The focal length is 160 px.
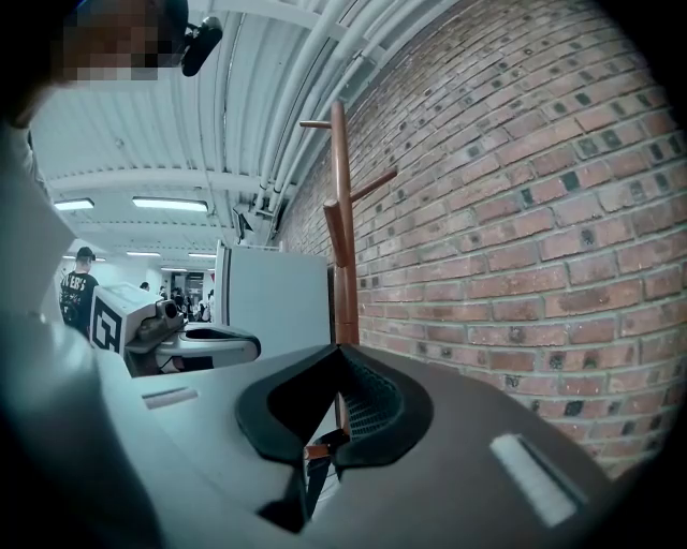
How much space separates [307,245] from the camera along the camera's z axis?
1362mm

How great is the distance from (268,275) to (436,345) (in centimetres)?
70.2

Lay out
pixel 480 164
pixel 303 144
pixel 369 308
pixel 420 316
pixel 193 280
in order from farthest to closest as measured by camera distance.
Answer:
pixel 193 280
pixel 303 144
pixel 369 308
pixel 420 316
pixel 480 164

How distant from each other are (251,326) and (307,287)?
1.033 ft

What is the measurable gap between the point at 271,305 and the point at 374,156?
831 millimetres

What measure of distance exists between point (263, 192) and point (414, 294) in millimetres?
1977

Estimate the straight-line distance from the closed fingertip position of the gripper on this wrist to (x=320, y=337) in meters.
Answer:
0.744

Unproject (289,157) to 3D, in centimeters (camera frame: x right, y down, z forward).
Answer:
(-48.4, -99.4, 121.1)

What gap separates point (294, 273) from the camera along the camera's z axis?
0.764 metres

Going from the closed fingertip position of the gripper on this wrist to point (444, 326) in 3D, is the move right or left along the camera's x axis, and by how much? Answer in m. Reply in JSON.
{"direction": "right", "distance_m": 0.283}

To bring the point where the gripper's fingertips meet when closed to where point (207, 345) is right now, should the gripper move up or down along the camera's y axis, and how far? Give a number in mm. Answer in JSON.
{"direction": "down", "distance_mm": 19}

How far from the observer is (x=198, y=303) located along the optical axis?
464.0 cm

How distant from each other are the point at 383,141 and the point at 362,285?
2.167 feet

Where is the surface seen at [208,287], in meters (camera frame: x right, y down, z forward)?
(-4.866, 0.650, 4.782)

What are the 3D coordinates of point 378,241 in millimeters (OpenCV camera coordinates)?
(136, -113, 631)

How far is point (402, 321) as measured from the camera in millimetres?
520

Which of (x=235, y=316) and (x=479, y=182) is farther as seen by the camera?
(x=235, y=316)

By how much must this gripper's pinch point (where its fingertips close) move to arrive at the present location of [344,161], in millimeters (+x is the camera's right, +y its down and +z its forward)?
(6, -243, 144)

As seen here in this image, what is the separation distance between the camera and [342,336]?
19.6 cm

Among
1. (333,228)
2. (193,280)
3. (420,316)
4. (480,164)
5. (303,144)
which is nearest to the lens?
(333,228)

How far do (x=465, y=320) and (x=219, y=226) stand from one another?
4108mm

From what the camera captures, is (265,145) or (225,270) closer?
(225,270)

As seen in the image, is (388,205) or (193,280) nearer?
(388,205)

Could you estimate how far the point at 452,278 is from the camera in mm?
381

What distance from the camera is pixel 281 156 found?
1.534 meters

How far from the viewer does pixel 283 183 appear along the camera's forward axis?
1567 mm

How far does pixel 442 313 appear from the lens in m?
0.399
